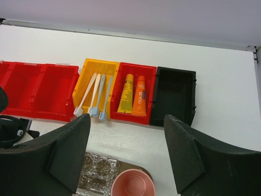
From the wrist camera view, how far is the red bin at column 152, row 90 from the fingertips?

0.341 m

